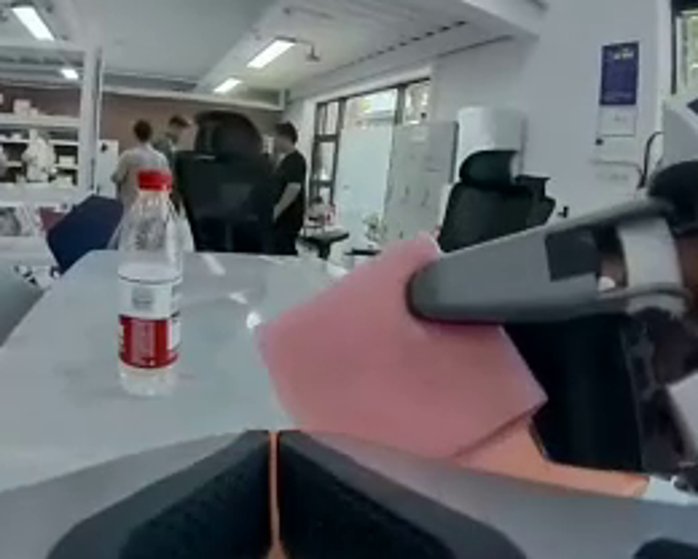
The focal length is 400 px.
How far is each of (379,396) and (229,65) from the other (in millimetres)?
5518

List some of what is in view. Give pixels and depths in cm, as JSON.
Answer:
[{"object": "cloth", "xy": [387, 369], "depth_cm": 17.9}]

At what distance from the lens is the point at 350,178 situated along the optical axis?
18.323 ft

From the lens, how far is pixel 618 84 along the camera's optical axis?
2.541 metres

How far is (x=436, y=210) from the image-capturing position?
3.712 m

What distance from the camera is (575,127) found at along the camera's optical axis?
286.8 cm

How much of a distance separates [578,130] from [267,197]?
2691 millimetres

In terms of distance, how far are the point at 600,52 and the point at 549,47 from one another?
1.505 feet

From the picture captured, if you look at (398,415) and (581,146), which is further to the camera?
(581,146)

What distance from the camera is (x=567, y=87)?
286.7cm

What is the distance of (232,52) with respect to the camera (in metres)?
4.324

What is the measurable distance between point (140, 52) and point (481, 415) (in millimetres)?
5954

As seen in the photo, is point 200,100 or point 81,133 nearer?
point 81,133

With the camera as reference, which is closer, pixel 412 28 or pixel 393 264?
pixel 393 264

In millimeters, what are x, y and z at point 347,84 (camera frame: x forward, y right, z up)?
(5149, 47, 2624)

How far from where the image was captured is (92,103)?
174.8 cm

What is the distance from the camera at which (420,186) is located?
3.867 metres

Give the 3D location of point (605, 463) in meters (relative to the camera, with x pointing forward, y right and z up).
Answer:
(0.161, 0.111, -0.079)
